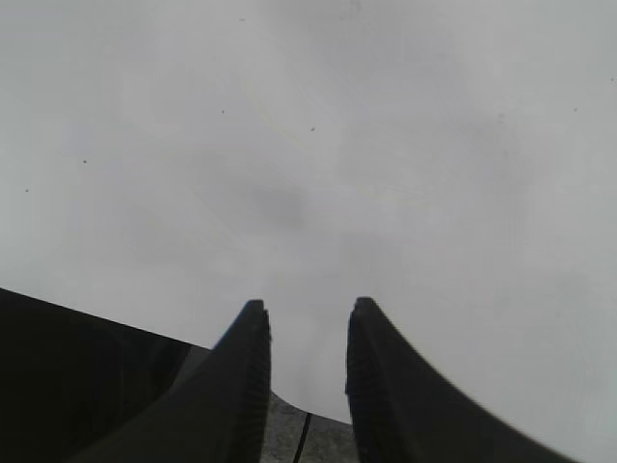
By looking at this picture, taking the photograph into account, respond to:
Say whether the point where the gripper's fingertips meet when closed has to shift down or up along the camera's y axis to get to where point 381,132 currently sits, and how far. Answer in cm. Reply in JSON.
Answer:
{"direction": "up", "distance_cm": 6.0}

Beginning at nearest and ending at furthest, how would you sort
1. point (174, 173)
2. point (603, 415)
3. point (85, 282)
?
point (174, 173), point (85, 282), point (603, 415)

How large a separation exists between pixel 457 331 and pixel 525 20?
0.151 meters

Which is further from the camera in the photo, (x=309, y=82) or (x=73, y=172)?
(x=73, y=172)

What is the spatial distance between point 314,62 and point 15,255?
17.6 cm

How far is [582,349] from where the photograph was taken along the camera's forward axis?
0.252 metres

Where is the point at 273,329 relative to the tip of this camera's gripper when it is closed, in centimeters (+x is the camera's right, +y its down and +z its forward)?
(-1.9, 3.7, 13.2)

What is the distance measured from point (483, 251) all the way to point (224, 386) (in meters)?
0.178

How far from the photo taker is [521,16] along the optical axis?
182mm

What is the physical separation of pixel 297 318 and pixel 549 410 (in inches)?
6.12

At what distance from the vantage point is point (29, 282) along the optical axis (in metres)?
0.246

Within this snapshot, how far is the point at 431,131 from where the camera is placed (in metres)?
0.204

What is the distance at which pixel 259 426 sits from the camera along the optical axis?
0.101 meters

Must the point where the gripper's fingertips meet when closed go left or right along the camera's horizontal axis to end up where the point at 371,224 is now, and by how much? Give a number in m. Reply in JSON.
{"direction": "right", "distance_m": 0.030}

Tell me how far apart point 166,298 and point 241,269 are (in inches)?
1.75

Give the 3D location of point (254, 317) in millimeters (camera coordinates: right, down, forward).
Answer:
(-12, 23, 104)

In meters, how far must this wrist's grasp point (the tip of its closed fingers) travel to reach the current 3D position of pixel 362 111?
0.108

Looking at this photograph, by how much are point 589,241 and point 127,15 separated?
22.5 cm

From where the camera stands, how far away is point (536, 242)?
0.225 meters

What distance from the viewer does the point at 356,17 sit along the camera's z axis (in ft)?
0.606

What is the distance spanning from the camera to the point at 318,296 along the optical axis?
0.243m

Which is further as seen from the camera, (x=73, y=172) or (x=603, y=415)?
(x=603, y=415)

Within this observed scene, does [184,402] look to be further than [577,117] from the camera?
No

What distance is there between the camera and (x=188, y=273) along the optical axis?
240 millimetres

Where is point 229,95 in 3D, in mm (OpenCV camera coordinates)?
(-34, -50, 200)

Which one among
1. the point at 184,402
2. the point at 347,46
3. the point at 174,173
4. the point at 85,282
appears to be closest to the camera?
the point at 184,402

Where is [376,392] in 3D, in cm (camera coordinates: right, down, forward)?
(1.2, 3.2, 8.4)
